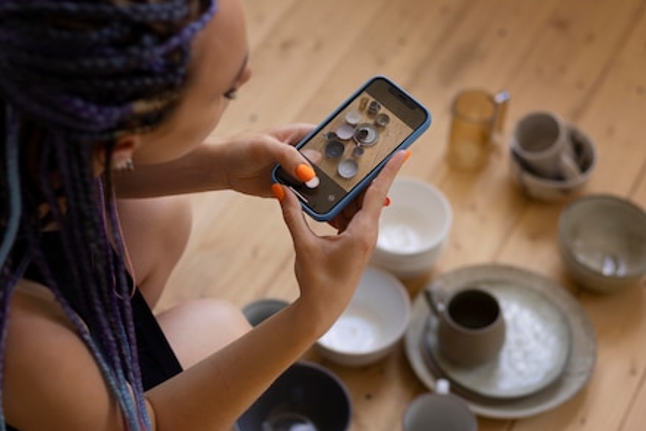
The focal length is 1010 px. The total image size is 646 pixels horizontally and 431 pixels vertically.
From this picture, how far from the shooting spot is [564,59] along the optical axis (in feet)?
6.02

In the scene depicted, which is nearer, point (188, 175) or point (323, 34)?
point (188, 175)

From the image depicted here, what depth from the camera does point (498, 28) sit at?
1885mm

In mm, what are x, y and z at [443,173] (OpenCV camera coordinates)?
(201, -70, 1688)

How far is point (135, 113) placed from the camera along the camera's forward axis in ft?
2.58

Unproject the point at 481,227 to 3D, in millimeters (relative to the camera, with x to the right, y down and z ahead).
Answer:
(255, 20, 1623)

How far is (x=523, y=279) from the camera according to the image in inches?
60.3

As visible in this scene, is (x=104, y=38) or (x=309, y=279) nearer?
(x=104, y=38)

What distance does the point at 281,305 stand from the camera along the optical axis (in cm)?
147

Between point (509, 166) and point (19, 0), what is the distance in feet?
3.56

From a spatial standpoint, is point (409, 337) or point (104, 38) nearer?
point (104, 38)

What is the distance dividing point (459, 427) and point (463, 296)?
19 cm

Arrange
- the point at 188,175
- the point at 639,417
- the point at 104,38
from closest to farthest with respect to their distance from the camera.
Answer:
the point at 104,38 → the point at 188,175 → the point at 639,417

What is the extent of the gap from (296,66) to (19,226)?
1027mm

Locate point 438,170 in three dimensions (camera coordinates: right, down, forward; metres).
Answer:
(0.19, -0.07, 1.69)

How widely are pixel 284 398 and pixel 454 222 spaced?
1.38 feet

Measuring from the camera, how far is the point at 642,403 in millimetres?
1418

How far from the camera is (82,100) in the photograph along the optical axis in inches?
30.3

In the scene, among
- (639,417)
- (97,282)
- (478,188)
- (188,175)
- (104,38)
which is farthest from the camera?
(478,188)

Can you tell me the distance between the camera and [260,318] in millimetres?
1462

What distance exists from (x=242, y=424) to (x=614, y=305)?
0.59m

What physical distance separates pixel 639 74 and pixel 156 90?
124 cm

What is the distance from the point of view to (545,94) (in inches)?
70.3
